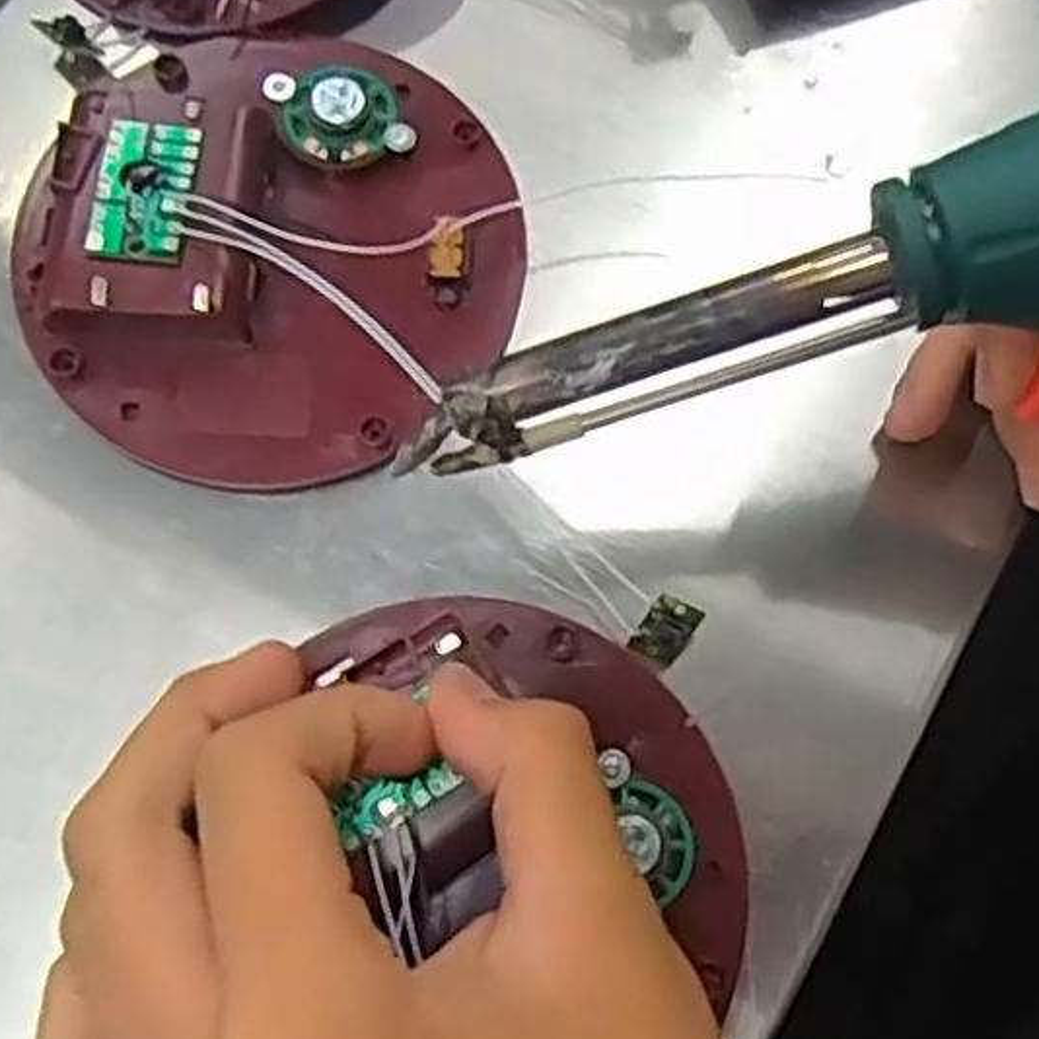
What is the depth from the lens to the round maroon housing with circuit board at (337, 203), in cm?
27.9
